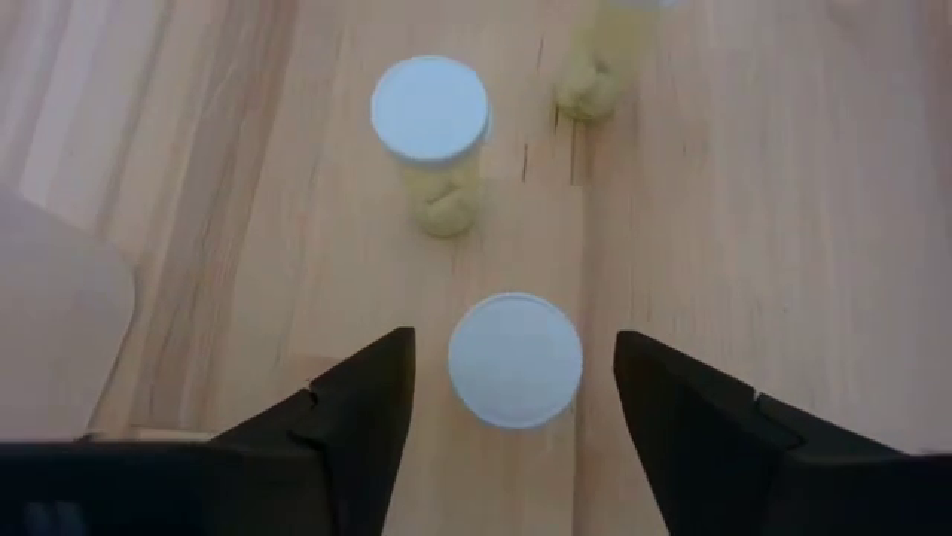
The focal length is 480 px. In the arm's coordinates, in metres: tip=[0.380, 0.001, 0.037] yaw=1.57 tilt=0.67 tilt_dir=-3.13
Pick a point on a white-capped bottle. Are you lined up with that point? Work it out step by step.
White-capped bottle: pixel (515, 359)
Where the gripper would land if lowered vertically: (523, 356)
Gap right in the image ≈ -0.002 m
Gap up in the image ≈ -0.002 m
Image right, in the arm's axes = (cos(yaw), sin(yaw)) = (cos(1.57), sin(1.57)) = (0.001, 1.000)
Image up, in the arm's axes = (-sin(yaw), cos(yaw)) = (-1.000, 0.001)
Move = gap right × image right + gap up × image up = -0.002 × (0.001, 1.000) + (-0.002) × (-1.000, 0.001) = (0.002, -0.002) m
Target = tip + move = (0.380, 0.001) + (0.002, -0.002) = (0.382, -0.001) m
Length of the move = √(0.002² + (-0.002)²) = 0.003 m
Lined up (within 0.02 m)? 0.003 < 0.02, so yes
